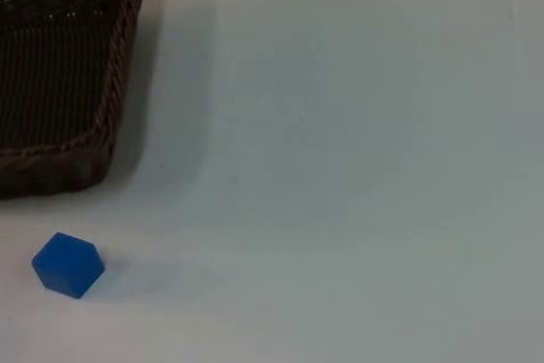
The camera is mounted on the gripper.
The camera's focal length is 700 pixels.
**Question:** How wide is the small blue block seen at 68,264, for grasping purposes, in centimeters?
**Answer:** The small blue block seen at 68,264: about 4.1 cm.

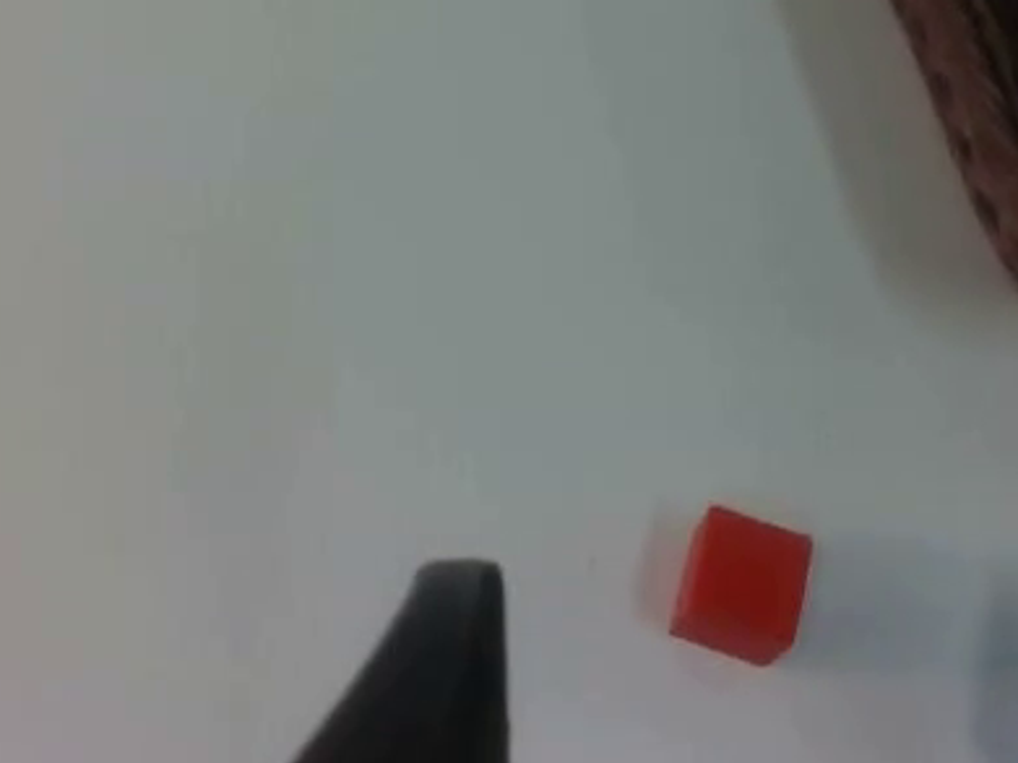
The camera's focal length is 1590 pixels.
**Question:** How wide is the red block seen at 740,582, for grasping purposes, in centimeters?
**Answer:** The red block seen at 740,582: about 3.2 cm.

